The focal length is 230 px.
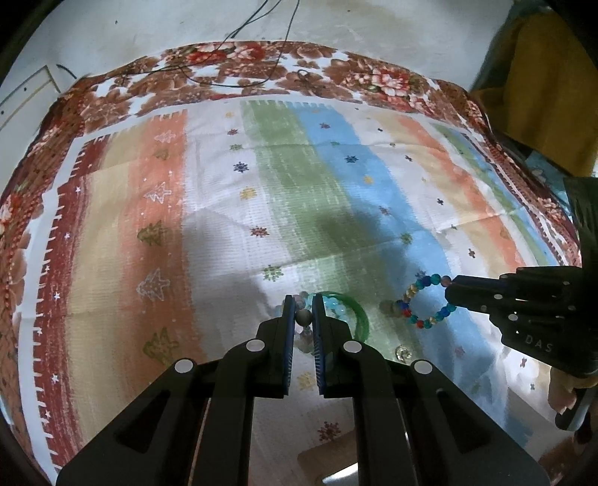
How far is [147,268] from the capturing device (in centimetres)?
21.4

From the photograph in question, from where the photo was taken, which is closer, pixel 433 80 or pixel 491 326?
pixel 491 326

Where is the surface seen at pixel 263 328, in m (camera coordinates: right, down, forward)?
(-0.017, 0.035, 0.094)

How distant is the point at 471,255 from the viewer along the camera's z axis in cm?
32.3

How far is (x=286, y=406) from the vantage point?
0.173 meters

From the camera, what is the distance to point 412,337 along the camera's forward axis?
23.2cm

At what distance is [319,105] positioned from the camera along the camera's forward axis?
48.0 centimetres

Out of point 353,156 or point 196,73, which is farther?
point 196,73

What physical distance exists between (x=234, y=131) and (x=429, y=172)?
401 millimetres

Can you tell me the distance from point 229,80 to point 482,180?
0.775 metres

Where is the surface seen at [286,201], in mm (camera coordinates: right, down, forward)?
(-22, -60, 298)

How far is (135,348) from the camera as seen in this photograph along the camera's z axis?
0.167 m

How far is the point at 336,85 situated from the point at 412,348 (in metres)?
0.739

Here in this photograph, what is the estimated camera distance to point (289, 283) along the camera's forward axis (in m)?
0.240

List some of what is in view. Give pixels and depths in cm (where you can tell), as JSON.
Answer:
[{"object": "brown floral bedspread", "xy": [239, 64], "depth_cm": 53.4}, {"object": "multicoloured glass bead bracelet", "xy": [422, 303]}]

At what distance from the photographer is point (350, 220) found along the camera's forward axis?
0.304 m

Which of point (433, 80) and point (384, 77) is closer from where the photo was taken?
point (384, 77)

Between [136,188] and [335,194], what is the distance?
29.5 centimetres
